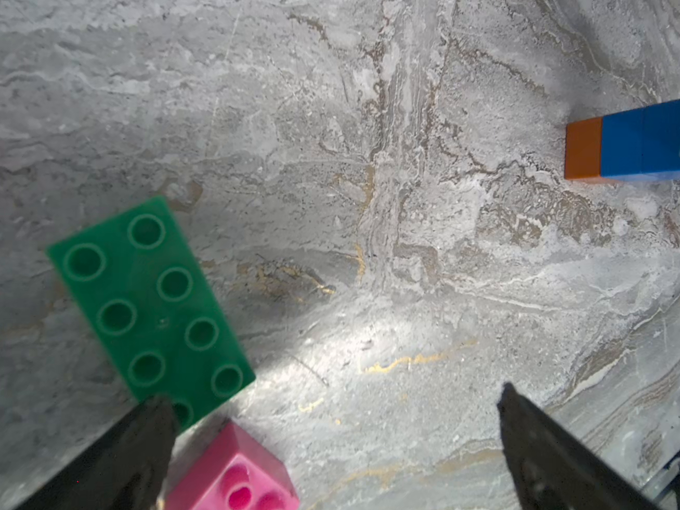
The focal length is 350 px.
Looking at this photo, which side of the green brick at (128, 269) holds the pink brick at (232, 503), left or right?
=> Right
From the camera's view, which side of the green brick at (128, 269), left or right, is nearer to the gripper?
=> Right
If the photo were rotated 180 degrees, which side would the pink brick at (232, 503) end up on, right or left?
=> Right
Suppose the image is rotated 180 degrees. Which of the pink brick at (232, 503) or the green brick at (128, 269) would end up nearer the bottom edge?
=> The green brick
